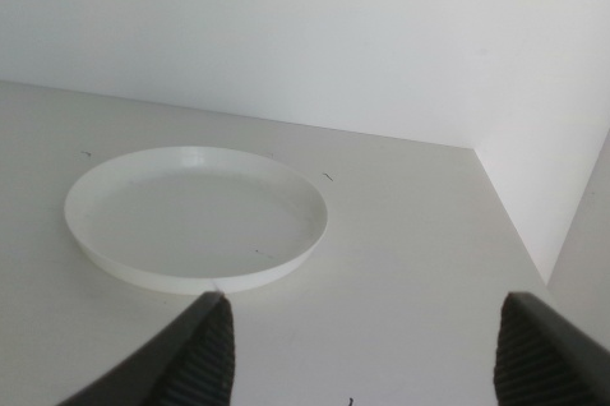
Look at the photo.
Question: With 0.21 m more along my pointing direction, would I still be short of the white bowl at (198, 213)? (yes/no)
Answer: yes

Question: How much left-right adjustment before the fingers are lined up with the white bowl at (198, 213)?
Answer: 11.8 cm to the left

